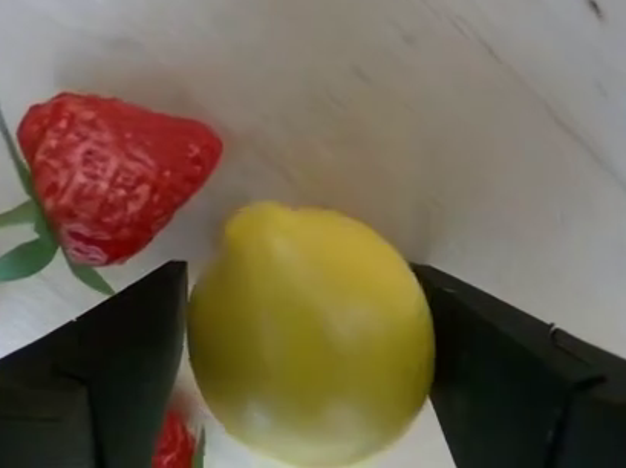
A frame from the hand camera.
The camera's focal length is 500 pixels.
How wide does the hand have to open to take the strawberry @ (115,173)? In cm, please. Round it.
3

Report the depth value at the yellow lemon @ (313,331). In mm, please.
76

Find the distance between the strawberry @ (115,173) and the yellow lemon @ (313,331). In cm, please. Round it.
4

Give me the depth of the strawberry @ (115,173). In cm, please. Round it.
8

